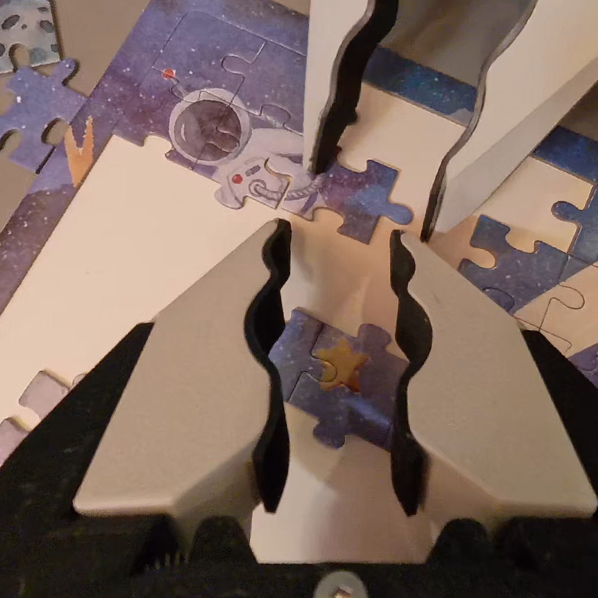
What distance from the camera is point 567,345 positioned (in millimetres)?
144

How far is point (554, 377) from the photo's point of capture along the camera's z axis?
0.260ft

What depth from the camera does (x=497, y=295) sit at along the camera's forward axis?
0.487 feet

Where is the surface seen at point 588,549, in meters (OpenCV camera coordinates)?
(0.036, 0.031, 0.056)

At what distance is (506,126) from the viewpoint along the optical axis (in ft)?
0.351

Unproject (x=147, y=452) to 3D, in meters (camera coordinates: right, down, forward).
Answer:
(-0.022, 0.022, 0.074)

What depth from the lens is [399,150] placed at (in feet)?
0.522

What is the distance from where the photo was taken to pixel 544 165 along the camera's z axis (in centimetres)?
15.4

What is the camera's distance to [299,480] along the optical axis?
14.6cm

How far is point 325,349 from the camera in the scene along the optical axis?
0.495 feet

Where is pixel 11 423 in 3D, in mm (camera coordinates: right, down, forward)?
(-85, 37, 155)

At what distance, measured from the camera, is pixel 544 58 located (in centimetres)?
9.8
